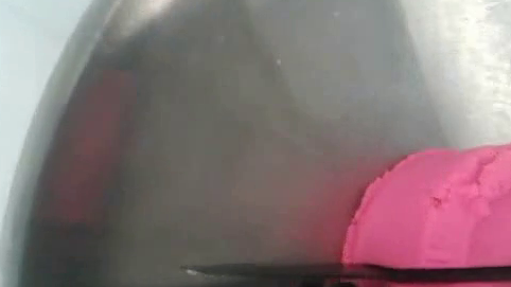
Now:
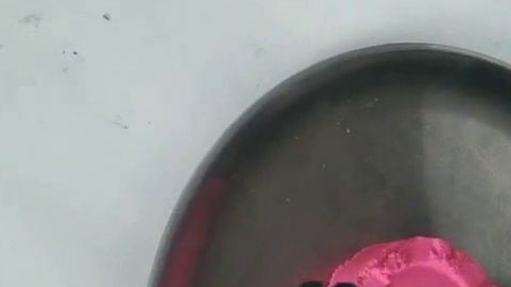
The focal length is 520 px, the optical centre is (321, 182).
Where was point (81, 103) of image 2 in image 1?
out of view
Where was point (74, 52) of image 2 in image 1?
out of view
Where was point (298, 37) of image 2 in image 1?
out of view
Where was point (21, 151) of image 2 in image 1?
out of view
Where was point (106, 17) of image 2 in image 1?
out of view
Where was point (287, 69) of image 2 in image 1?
out of view
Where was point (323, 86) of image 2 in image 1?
out of view
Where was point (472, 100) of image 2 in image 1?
out of view
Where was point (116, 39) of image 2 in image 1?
out of view
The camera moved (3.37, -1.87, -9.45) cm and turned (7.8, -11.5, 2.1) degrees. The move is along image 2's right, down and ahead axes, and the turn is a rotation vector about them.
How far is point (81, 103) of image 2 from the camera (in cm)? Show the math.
Same point in image 1: out of view, so can't triangulate
Depth by eye ≈ 21.0 cm
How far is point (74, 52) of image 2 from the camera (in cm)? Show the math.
Same point in image 1: out of view, so can't triangulate
Depth by eye ≈ 21.5 cm
